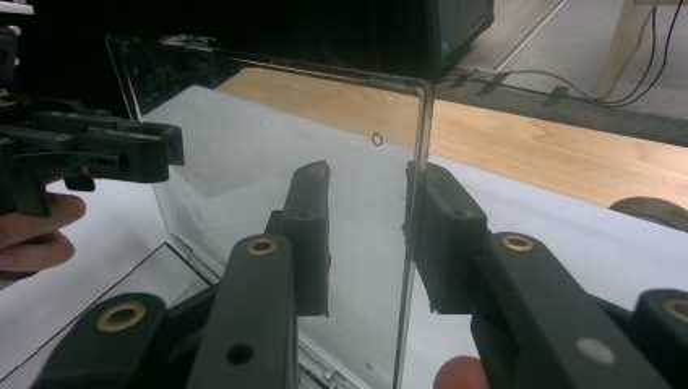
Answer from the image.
what depth is the spot at 677,240 at
A. 7.7 in B. 13.6 in
Answer: A
The lid at pixel 268,136 and the spot at 247,154: which of them is farther from the lens?
A. the spot at 247,154 B. the lid at pixel 268,136
Answer: A
Work out how far the spot at 479,54 is from the camera's viewpoint.
A. 66.9 in B. 104.6 in C. 163.5 in
Answer: A
Depth of the spot at 591,123 from the viewer?
A. 22.8 in B. 47.5 in
Answer: B
How far from the camera would you say the spot at 505,101 is?
A. 34.9 in B. 21.9 in C. 55.5 in D. 88.3 in
Answer: C
